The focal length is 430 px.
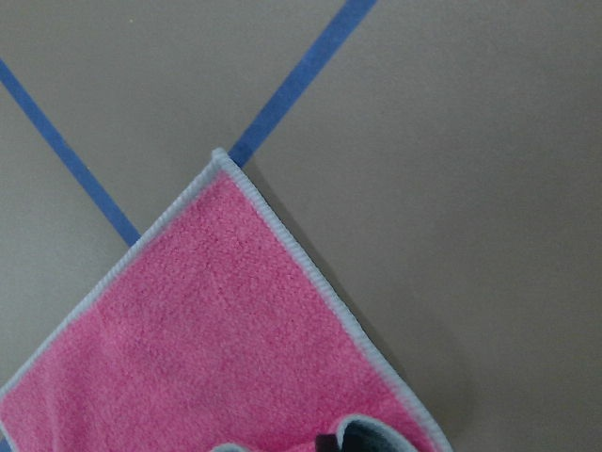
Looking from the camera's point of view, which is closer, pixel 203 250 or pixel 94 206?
pixel 203 250

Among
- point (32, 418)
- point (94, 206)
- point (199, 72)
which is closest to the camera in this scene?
point (199, 72)

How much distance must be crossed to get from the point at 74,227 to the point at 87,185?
0.086ft

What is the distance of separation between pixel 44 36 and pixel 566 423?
0.312m

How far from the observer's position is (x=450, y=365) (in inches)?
6.67

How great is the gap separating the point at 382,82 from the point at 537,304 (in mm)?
102

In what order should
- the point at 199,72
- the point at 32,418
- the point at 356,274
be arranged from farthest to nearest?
the point at 32,418 → the point at 199,72 → the point at 356,274

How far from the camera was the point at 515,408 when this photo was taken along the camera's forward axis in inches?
6.34

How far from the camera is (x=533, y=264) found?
15.6 centimetres

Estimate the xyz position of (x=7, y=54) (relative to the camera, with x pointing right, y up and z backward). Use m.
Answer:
(-0.176, 0.102, -0.258)

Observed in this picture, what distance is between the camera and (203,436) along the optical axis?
0.705ft

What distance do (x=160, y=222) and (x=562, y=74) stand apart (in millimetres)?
182

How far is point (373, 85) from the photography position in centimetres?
17.3

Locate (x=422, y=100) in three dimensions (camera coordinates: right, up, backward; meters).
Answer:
(0.047, 0.048, -0.167)

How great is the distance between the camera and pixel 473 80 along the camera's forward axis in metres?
0.159

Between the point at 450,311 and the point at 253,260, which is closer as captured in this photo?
the point at 450,311

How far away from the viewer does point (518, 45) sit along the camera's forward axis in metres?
0.153

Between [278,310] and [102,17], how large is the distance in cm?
17.7

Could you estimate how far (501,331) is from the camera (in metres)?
0.161

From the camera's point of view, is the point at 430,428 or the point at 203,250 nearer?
the point at 430,428

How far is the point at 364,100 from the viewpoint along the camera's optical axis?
175mm

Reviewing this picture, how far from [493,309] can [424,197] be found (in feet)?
0.160

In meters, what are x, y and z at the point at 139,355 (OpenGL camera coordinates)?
(-0.085, -0.069, -0.227)
